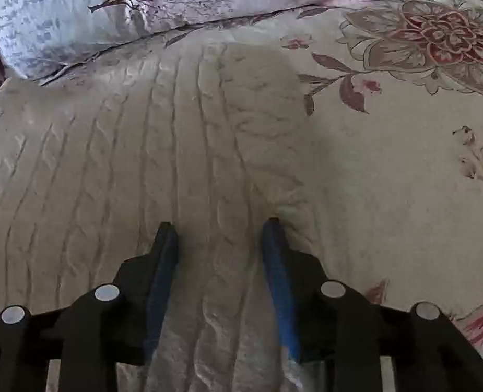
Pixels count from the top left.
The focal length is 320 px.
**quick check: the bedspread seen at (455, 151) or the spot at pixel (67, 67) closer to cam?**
bedspread seen at (455, 151)

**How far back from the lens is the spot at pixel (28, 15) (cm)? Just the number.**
22

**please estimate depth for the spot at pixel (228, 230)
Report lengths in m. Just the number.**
0.14

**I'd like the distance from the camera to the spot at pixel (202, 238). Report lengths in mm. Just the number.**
140

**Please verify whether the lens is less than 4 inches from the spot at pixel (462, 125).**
no

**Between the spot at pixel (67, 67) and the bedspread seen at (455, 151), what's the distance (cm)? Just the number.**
35

